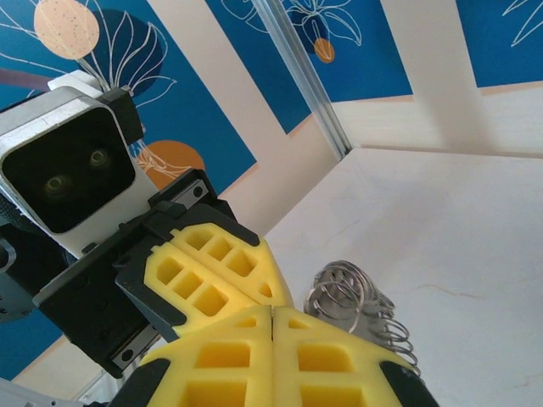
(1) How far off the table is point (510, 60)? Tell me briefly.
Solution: Point (510, 60) is 167 mm above the table.
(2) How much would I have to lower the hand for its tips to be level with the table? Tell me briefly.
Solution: The tool tip's height over the table is 351 mm.
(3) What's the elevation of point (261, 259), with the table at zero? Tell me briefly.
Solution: Relative to the table, the height of point (261, 259) is 343 mm.
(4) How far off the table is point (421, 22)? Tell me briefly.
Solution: Measured up from the table, point (421, 22) is at 259 mm.
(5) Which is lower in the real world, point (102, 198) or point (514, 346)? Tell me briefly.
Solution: Of point (102, 198) and point (514, 346), point (514, 346) is lower.
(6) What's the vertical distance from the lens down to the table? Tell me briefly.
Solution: The camera is 419 mm above the table.
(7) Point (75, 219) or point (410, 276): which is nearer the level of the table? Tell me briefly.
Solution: Of point (75, 219) and point (410, 276), point (410, 276) is lower.
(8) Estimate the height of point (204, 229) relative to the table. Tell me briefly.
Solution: Point (204, 229) is 358 mm above the table.
